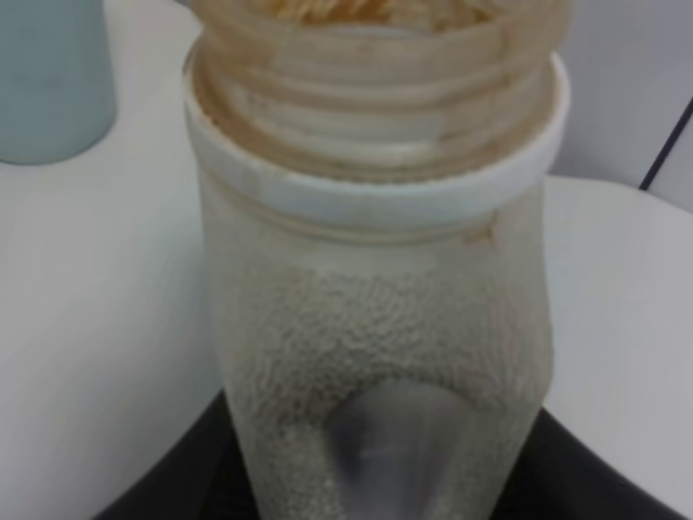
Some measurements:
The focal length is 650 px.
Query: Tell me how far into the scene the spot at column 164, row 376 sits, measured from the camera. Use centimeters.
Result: 20.1 cm, roughly.
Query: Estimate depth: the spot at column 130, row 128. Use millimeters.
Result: 288 mm, roughly.
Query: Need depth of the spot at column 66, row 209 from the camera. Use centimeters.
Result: Looks like 24.7 cm.
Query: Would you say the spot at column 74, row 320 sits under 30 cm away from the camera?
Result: yes
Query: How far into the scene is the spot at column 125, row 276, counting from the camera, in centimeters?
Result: Maybe 22.8 cm.
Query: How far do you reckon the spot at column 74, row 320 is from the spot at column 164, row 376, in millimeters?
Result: Roughly 37 mm.
